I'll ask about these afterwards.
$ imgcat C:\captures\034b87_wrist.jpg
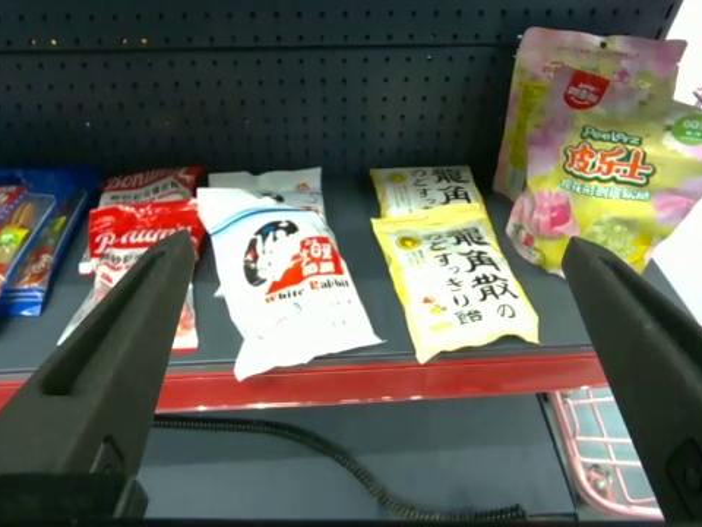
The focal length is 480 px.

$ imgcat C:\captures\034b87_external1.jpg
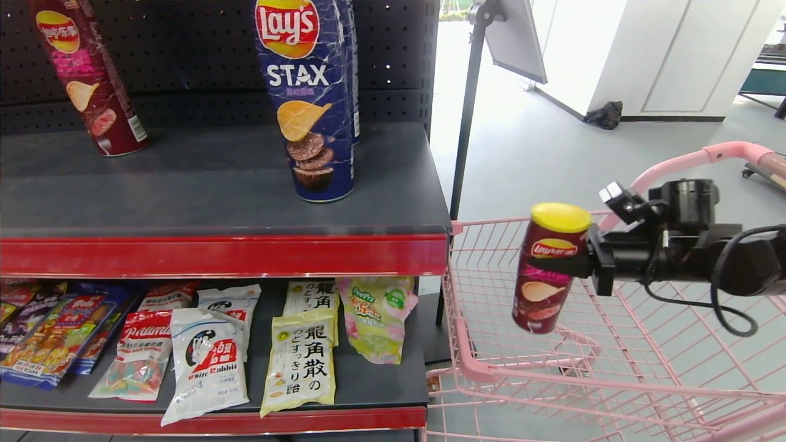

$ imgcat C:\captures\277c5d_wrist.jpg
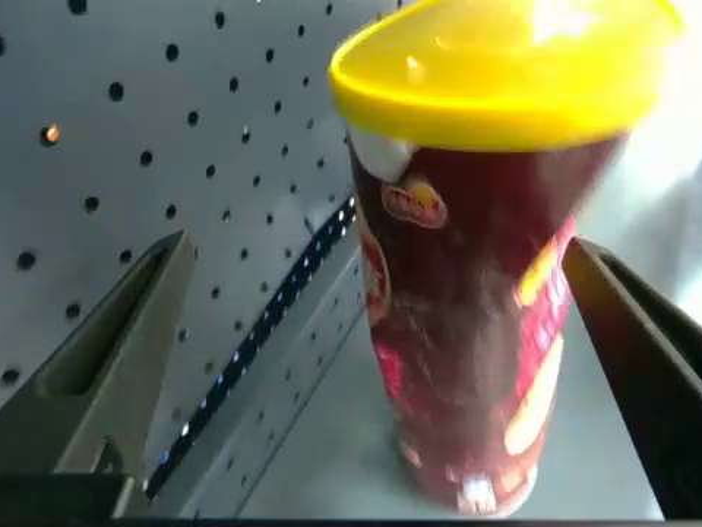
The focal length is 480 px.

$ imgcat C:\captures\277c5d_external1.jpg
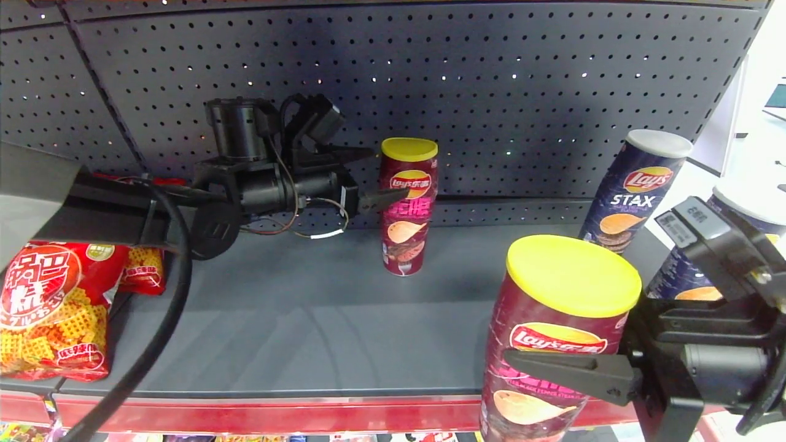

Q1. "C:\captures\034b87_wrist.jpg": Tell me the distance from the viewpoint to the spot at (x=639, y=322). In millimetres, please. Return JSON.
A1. {"result_mm": 98}

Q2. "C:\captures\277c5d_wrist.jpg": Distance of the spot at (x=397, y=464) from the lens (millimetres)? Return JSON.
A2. {"result_mm": 250}

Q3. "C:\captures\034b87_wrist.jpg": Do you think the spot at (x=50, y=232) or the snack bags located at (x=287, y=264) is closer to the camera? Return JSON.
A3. {"result": "snack bags located at (x=287, y=264)"}

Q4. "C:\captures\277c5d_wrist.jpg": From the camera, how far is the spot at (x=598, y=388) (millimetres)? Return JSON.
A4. {"result_mm": 259}

